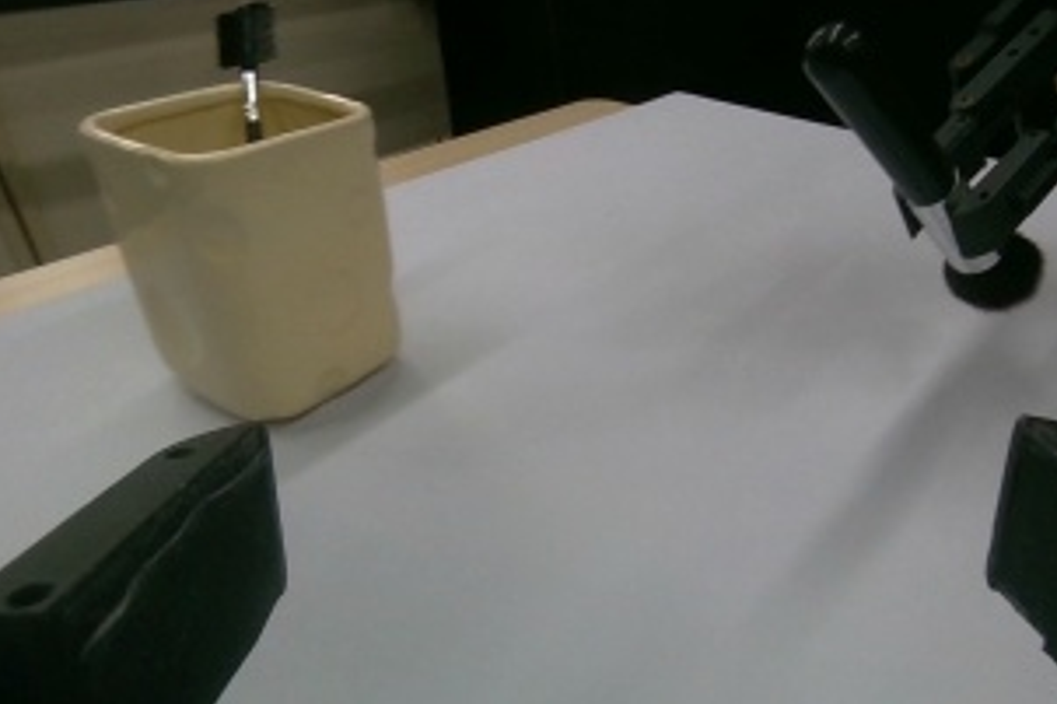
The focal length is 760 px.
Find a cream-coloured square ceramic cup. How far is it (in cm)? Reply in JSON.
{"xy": [246, 218], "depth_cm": 24.7}
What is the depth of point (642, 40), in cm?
131.4
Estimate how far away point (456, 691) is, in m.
0.206
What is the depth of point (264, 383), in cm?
28.2
